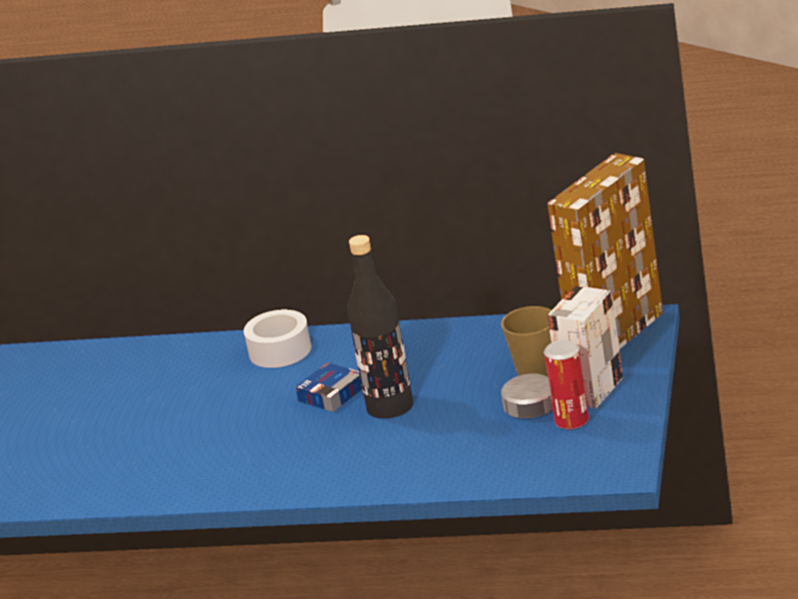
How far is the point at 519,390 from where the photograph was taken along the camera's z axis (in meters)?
4.08

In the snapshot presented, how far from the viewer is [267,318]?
438.2 centimetres

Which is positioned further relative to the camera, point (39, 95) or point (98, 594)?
point (98, 594)

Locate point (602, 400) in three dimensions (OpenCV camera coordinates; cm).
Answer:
(31.7, 15.7, 407.8)

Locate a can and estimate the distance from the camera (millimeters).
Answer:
(527, 396), 4057 millimeters

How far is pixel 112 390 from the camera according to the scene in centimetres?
434.4

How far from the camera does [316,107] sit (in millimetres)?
4617

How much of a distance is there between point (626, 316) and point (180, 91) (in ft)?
3.14

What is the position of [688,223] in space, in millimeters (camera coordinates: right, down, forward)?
(510, -134, 4623)

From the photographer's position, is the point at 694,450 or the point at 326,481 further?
the point at 694,450

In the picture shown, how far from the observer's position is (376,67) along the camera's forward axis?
4.56 metres

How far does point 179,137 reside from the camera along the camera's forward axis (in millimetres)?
4689

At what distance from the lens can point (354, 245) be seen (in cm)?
400.8

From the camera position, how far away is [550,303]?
15.580ft

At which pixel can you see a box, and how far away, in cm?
[329, 386], 418.8 cm

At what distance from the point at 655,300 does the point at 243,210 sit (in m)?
0.87

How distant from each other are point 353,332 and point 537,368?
30.3cm

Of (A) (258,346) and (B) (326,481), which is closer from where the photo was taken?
(B) (326,481)

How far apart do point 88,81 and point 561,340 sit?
113.3 centimetres
